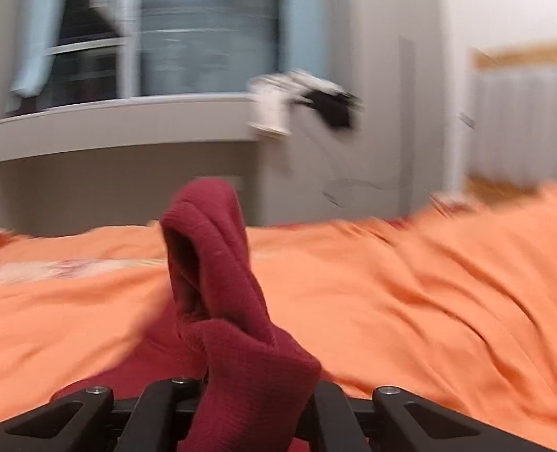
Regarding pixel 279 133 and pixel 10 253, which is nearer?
pixel 10 253

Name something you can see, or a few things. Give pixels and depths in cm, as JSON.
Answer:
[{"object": "orange bedspread", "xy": [448, 286], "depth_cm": 55.7}]

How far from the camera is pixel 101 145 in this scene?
1.75 m

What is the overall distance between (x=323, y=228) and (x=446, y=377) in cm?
101.7

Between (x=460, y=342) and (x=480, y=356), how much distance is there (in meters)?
0.03

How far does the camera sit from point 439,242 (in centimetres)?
68.5

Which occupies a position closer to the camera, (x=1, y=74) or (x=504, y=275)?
(x=504, y=275)

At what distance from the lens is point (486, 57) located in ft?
4.80

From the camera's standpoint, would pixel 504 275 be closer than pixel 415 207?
Yes

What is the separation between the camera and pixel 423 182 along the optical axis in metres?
2.15

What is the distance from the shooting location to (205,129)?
6.071ft

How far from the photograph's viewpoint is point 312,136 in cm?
195.6

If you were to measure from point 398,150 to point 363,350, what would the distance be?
184.5 cm

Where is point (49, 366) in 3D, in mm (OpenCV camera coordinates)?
(-267, 159, 381)

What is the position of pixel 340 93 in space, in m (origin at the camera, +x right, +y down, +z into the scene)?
(0.335, -0.713, 1.997)

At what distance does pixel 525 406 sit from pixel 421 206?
6.382ft

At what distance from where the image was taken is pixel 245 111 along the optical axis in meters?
1.87

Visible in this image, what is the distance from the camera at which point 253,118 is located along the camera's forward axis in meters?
1.89
